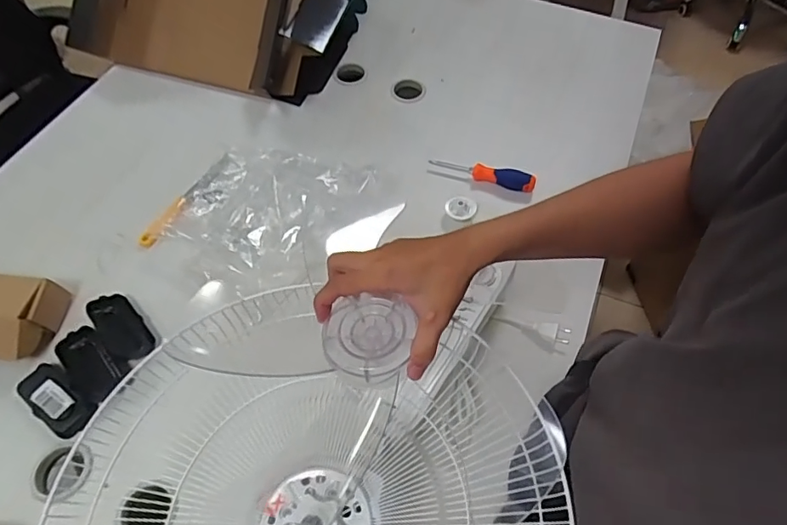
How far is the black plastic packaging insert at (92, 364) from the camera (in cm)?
69.0
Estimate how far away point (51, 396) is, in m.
0.65
